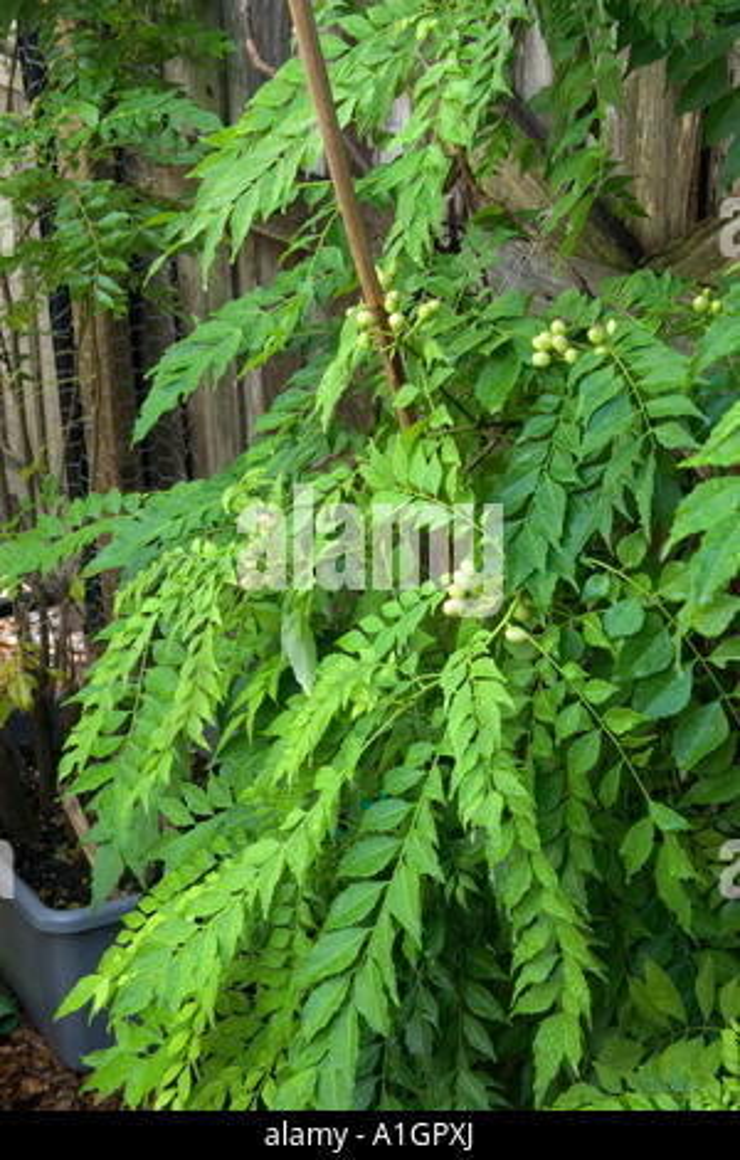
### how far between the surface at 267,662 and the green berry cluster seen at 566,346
1 foot.

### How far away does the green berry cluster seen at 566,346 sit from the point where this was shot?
4 feet.

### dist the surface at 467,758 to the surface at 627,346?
1 foot.

